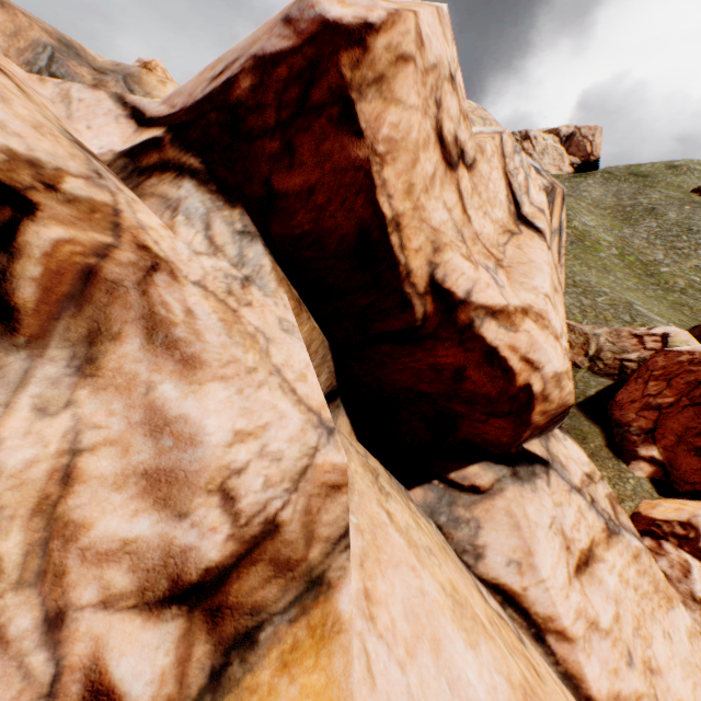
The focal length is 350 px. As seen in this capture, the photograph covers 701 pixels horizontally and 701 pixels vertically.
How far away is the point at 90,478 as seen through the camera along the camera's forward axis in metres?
3.16

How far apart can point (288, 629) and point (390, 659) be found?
127 cm

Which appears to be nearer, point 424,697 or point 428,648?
point 424,697

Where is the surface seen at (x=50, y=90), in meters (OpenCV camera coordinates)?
(-4.83, -4.20, 5.65)

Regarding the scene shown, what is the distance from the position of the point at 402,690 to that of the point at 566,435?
7794mm

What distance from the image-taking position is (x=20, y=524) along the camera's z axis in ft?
9.57

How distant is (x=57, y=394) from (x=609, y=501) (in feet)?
35.7

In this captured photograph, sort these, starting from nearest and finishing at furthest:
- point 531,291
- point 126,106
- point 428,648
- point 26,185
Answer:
point 26,185 < point 428,648 < point 126,106 < point 531,291

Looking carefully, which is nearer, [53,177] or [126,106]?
[53,177]

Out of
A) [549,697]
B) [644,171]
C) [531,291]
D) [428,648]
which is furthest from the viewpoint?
[644,171]

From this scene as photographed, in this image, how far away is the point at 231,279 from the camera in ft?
15.7

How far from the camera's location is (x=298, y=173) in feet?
16.9

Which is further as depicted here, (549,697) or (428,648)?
(549,697)

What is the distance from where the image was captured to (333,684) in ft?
11.2

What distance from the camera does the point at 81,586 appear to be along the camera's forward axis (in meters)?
3.01

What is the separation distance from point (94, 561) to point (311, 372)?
2.81 metres

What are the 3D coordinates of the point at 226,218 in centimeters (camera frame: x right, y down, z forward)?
(-179, -190, 504)

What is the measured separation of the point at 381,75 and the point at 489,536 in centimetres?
829

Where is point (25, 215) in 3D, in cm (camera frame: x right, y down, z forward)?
(-276, -115, 298)

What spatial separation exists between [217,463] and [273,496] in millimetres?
698

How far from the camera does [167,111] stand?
5621mm

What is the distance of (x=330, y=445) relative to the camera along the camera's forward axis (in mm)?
4168

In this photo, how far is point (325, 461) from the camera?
4.10m
